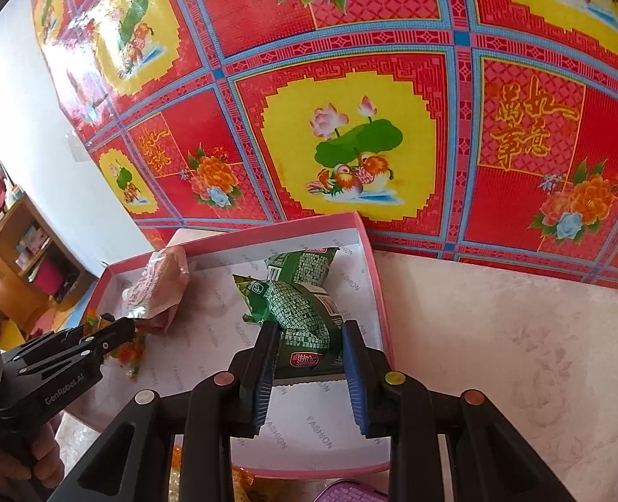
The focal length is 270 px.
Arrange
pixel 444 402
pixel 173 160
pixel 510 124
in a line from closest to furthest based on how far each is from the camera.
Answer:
pixel 444 402, pixel 510 124, pixel 173 160

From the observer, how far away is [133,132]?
20.4cm

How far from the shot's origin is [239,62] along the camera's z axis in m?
0.132

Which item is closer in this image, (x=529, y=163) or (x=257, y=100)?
(x=529, y=163)

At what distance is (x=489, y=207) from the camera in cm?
14.3

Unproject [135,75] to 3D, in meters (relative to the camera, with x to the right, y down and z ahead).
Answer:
(-0.146, -0.150, 0.151)

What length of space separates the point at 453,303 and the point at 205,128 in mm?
222

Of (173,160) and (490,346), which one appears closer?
(490,346)

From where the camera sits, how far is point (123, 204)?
326mm

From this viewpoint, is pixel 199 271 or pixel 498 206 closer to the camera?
pixel 498 206

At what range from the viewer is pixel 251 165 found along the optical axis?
19.6 cm

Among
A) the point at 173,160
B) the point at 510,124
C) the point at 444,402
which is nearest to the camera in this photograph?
the point at 444,402

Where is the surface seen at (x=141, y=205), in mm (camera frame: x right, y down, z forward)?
(-226, -63, 306)

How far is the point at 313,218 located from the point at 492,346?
0.157 meters

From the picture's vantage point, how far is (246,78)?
14.0 cm

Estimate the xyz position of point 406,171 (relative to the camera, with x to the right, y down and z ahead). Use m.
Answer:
(0.061, -0.050, 0.153)

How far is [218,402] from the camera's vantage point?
0.064m

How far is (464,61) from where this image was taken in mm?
89

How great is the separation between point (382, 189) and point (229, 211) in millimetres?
151

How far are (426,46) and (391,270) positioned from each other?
15.3cm

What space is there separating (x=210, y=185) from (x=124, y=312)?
160mm

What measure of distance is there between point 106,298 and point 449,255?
1.120 feet

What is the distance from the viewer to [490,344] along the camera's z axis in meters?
0.131
